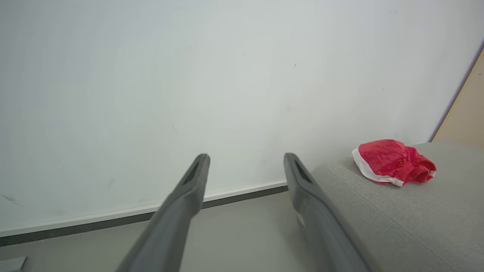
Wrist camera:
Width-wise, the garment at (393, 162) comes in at 11.2 cm.
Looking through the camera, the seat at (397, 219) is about 40.7 cm away.
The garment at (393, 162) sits 46.2 cm from the camera.
